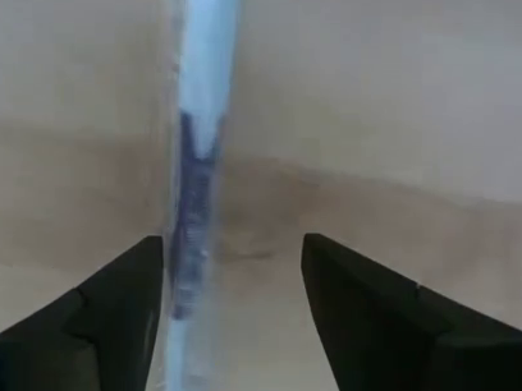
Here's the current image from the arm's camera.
Up or down in the image to point at the toothbrush at (210, 13)? Up
how far left-right is the toothbrush at (210, 13) relative to the hand 0.007 metres left
Distance from the jaw tips to the toothbrush at (210, 13) along the approach axis? Approximately 0.018 metres
